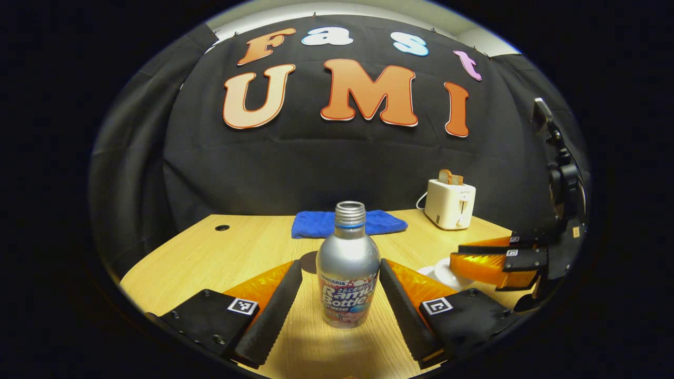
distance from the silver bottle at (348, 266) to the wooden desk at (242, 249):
30.8 centimeters.
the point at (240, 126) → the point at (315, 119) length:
25.2 centimeters.
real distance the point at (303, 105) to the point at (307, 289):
54.7 centimeters.
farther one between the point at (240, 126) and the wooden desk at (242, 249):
The point at (240, 126).
